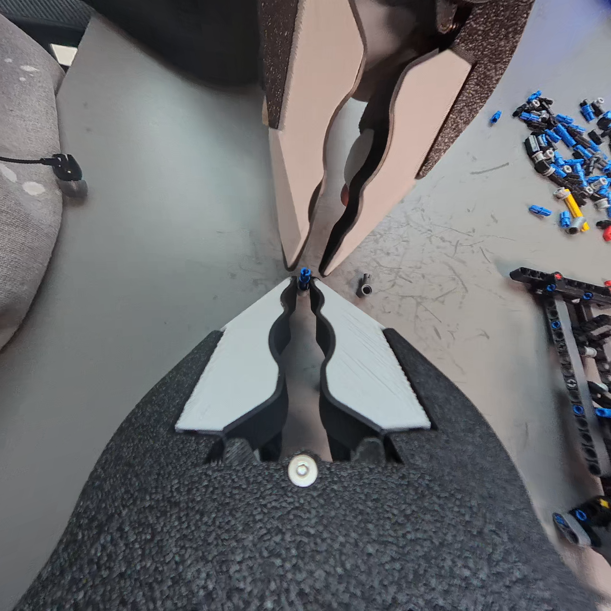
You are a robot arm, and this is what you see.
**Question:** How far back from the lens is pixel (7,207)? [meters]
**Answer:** Approximately 0.114 meters.

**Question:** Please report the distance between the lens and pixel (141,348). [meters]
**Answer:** Approximately 0.136 meters.

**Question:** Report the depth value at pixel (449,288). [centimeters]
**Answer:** Approximately 18.1 centimeters.

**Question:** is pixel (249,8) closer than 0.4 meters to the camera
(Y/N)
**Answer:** Y.

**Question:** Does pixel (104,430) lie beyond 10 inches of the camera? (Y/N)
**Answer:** N.

